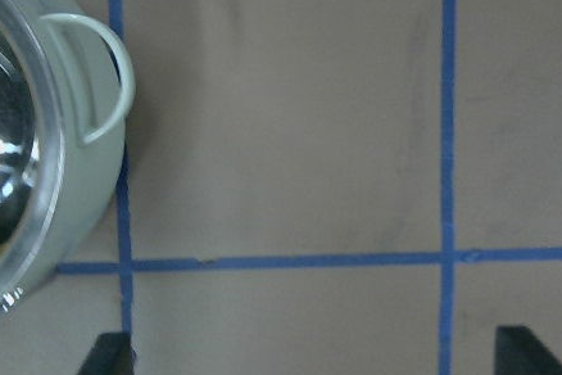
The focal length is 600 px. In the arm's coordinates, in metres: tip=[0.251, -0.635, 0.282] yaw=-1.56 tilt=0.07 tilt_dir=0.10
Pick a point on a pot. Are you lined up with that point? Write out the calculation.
Pot: pixel (45, 77)
Spot straight below the gripper: (288, 190)
Gap right in the image ≈ -0.124 m
Gap up in the image ≈ 0.081 m
Image right, in the arm's axes = (cos(yaw), sin(yaw)) = (cos(-1.56), sin(-1.56)) = (0.011, -1.000)
Image up, in the arm's axes = (-sin(yaw), cos(yaw)) = (1.000, 0.011)
Move = gap right × image right + gap up × image up = -0.124 × (0.011, -1.000) + 0.081 × (1.000, 0.011) = (0.080, 0.125) m
New position = tip + move = (0.251, -0.635) + (0.080, 0.125) = (0.331, -0.510) m
Distance to move = √(0.080² + 0.125²) = 0.148 m
Lined up (within 0.02 m)? 0.148 ≥ 0.02, so no
